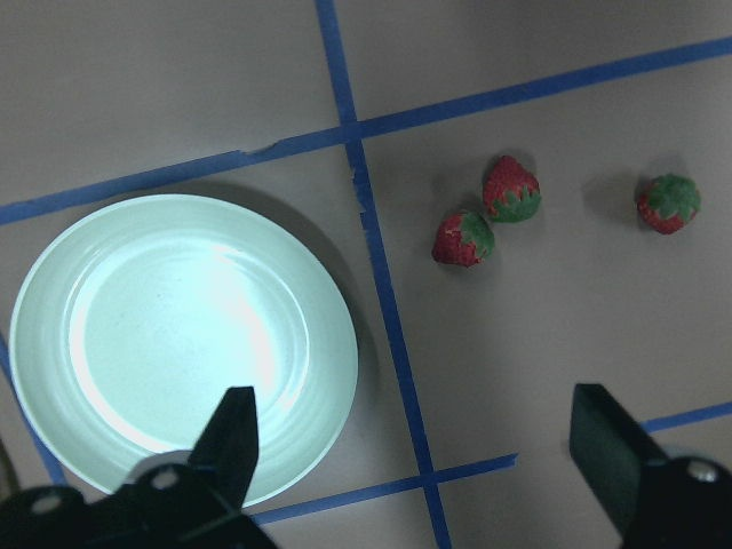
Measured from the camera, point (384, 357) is 33.9 cm away.
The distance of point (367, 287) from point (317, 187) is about 6.8 cm.
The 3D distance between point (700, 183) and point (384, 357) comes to 21.8 cm.
